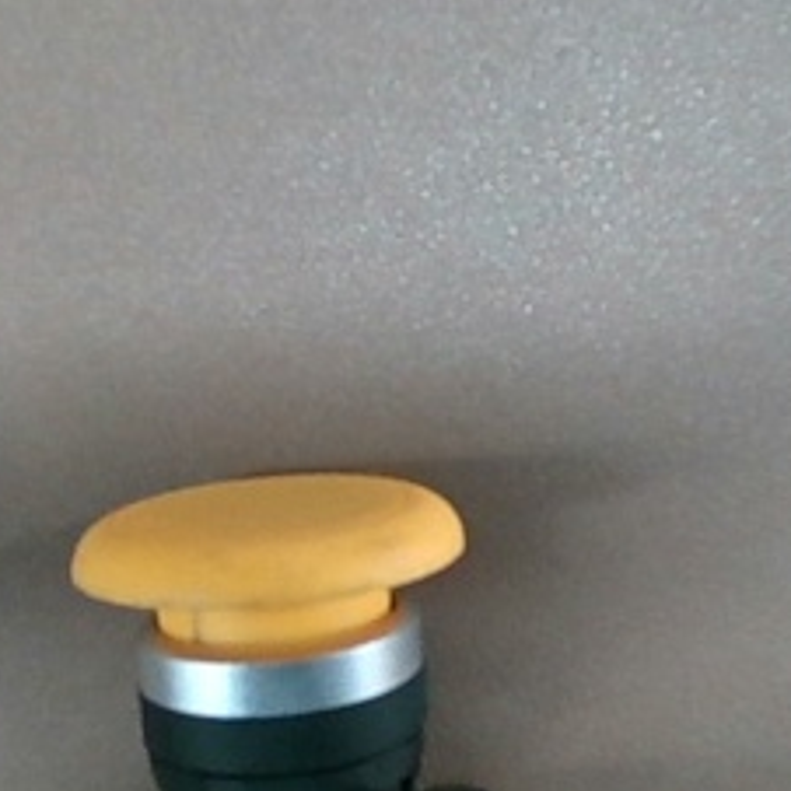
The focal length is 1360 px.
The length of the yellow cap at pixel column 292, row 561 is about 3.9 cm.
